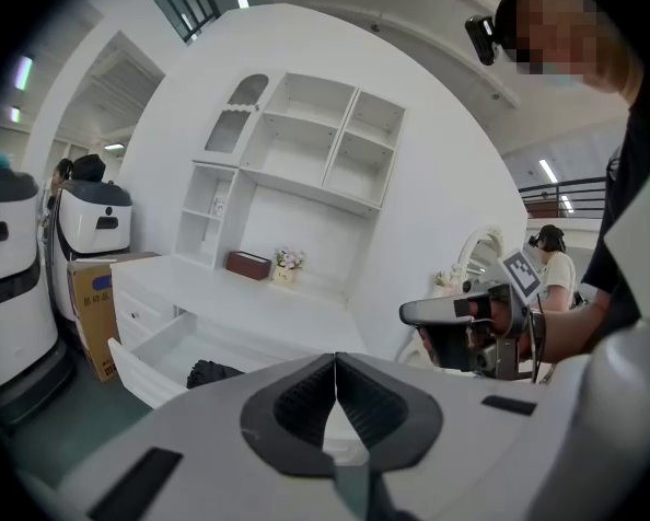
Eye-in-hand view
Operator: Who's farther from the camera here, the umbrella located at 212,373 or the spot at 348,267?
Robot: The spot at 348,267, by depth.
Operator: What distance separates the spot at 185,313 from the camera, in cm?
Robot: Maybe 42.0 cm.
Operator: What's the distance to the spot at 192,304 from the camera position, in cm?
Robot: Somewhere near 41.2 cm.
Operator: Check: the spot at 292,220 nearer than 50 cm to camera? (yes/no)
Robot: No
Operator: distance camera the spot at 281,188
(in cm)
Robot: It's roughly 88.8 cm from the lens.
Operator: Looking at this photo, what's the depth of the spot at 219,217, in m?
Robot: The spot at 219,217 sits about 0.720 m away.
